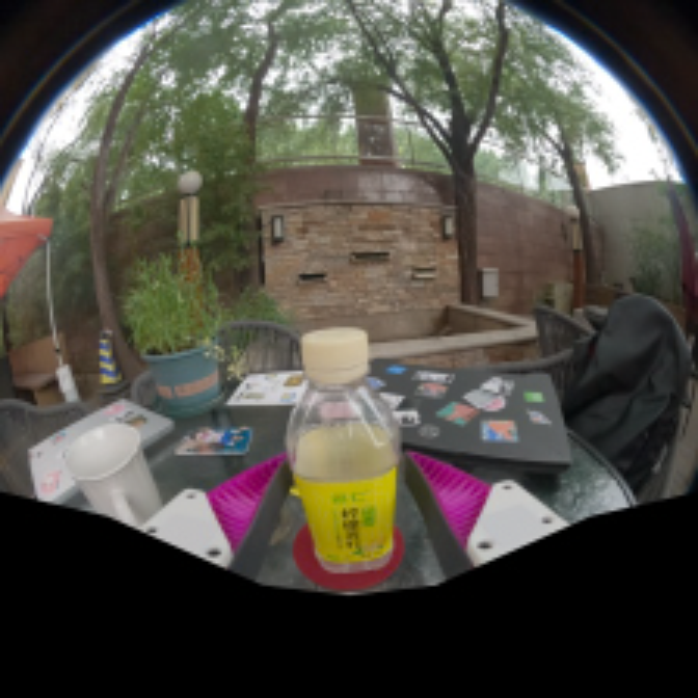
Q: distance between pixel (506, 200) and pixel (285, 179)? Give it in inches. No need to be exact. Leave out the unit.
131

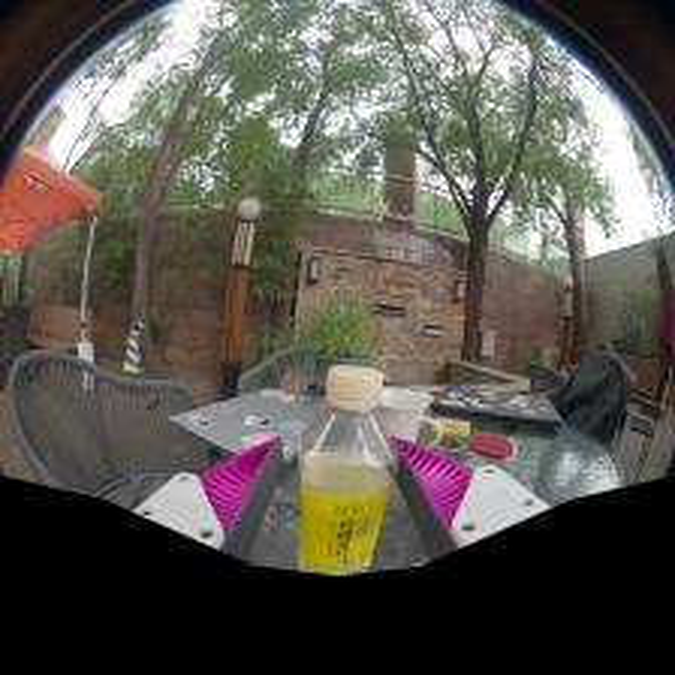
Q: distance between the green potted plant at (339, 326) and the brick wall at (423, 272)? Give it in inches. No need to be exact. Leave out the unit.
132

